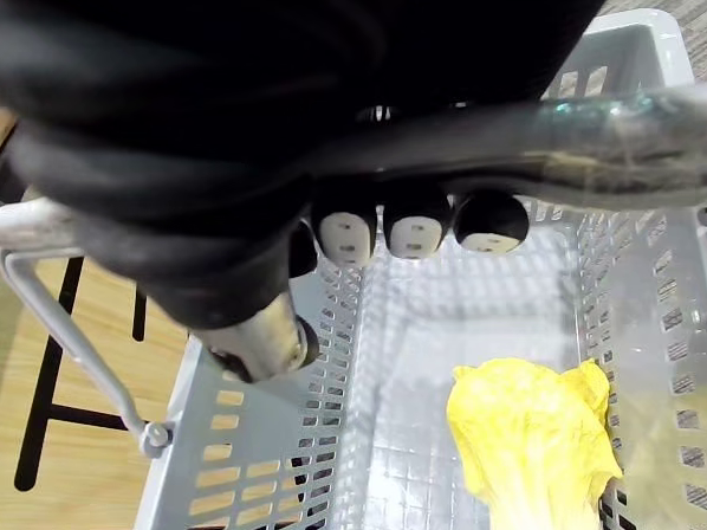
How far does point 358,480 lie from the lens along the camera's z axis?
31.8 cm

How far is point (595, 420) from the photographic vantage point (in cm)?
22.7

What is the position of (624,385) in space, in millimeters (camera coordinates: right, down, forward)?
(165, 73, 219)

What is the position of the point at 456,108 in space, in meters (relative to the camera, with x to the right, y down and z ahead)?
(0.021, -0.032, 0.073)

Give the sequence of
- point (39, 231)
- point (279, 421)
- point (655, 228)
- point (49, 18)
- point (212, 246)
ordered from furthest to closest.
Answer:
1. point (279, 421)
2. point (655, 228)
3. point (39, 231)
4. point (212, 246)
5. point (49, 18)

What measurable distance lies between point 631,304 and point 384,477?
0.24 m

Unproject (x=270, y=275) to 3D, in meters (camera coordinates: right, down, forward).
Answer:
(-0.017, 0.002, 0.071)

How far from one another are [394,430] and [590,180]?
0.31 metres

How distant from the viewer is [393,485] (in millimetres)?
310

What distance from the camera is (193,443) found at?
0.20 m

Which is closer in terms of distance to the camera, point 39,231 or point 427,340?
point 39,231

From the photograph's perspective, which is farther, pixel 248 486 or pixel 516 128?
pixel 248 486

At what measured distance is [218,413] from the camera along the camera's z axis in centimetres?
21.0

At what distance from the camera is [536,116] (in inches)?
2.71

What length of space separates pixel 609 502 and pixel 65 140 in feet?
1.05

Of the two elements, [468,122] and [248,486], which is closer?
[468,122]

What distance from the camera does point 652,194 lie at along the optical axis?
0.07m

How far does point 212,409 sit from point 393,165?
0.625ft

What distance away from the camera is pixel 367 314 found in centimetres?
37.3

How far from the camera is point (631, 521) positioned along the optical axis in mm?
203

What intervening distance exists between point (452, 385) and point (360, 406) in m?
0.09

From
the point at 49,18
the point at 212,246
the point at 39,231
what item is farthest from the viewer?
the point at 39,231
